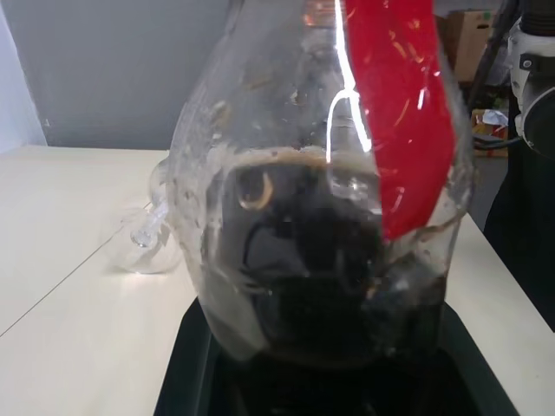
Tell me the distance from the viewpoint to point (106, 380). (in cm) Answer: 21.4
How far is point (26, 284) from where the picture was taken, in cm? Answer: 30.4
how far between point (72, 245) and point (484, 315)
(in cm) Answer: 39.1
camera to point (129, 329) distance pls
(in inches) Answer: 9.9
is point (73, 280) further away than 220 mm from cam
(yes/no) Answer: yes
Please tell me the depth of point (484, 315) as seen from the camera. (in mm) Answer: 260
